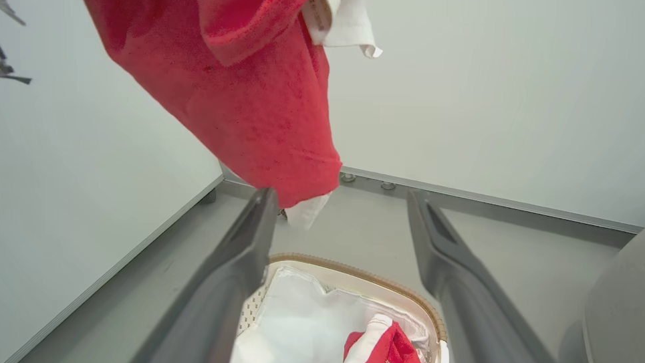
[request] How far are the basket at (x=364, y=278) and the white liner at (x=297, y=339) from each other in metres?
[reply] The distance is about 0.141 m.
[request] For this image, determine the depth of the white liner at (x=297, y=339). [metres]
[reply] 0.497 m, roughly.
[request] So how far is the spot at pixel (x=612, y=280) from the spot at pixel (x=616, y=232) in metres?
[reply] It's about 0.405 m.
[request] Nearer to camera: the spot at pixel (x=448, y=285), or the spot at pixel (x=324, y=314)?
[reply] The spot at pixel (x=448, y=285) is the nearer one.
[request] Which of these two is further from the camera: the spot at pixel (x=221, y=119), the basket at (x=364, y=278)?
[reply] The basket at (x=364, y=278) is more distant.
